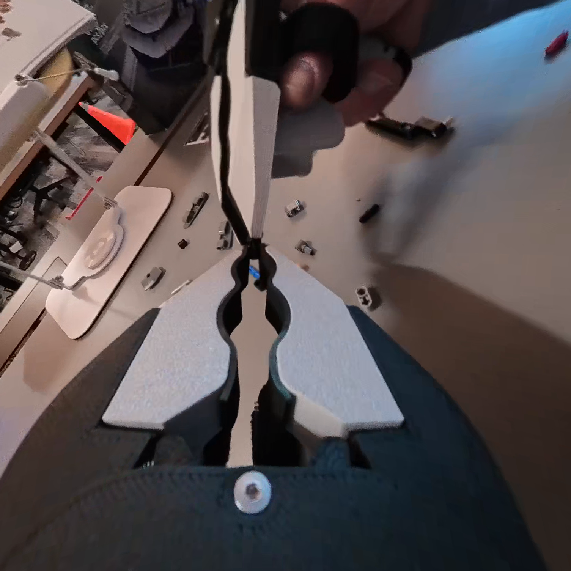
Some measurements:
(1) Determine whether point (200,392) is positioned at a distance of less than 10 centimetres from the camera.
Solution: yes
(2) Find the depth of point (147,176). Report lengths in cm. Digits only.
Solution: 45.8
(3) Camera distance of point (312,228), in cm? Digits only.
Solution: 25.2
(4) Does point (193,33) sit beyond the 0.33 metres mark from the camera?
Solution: yes
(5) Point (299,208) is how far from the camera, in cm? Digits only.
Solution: 26.2
